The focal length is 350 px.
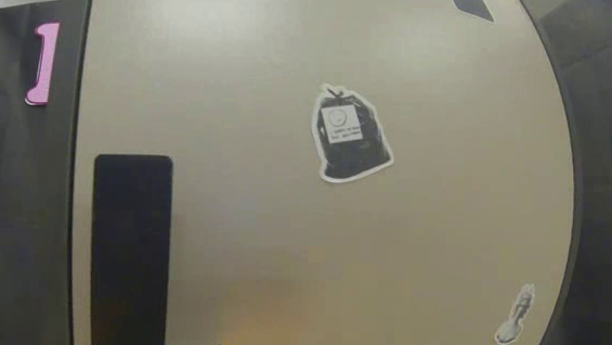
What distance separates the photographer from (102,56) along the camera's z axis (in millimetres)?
147

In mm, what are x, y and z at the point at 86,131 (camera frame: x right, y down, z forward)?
(-98, -23, 138)

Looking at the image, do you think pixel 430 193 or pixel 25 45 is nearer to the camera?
pixel 430 193

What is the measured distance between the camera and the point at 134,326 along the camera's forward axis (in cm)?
11.0

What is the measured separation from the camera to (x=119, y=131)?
0.143 m

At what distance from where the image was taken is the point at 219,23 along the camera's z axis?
168mm

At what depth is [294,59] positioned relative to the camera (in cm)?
17.5

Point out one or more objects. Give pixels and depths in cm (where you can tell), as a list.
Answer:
- smaller sticker [516, 315]
- dark bag [351, 133]: 17.7 cm
- pale grey cabinet door [325, 228]: 16.6 cm
- tall black handle [131, 288]: 11.1 cm

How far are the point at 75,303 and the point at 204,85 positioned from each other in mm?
131

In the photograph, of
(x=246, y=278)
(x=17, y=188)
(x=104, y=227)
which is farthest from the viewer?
(x=17, y=188)

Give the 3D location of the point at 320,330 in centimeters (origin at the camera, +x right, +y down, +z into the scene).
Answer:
(1.3, 8.5, 15.9)

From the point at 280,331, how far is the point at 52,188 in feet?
0.432

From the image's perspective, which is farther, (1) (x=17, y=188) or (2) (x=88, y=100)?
(1) (x=17, y=188)

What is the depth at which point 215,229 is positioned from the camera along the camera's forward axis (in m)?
0.150

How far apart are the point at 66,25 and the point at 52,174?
0.320ft

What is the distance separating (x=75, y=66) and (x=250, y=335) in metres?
0.173

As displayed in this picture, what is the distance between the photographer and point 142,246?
0.374ft

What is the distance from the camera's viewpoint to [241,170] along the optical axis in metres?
0.158
